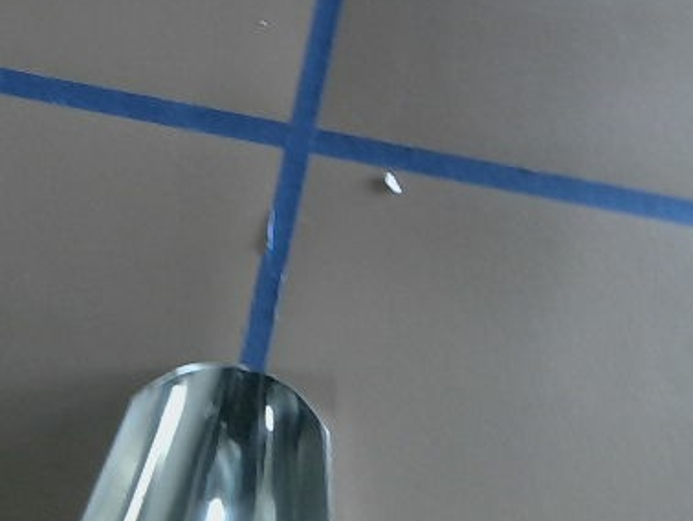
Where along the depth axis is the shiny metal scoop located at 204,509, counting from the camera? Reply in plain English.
Approximately 0.299 meters.
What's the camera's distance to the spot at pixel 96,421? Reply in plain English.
Somewhere near 0.317 meters.
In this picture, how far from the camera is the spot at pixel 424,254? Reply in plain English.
0.322 meters, roughly.
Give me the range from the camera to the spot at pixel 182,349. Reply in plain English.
It's roughly 0.318 meters from the lens.
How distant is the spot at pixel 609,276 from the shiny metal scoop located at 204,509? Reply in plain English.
It's about 0.171 meters.
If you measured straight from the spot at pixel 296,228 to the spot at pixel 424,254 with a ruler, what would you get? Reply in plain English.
Somewhere around 0.049 meters.
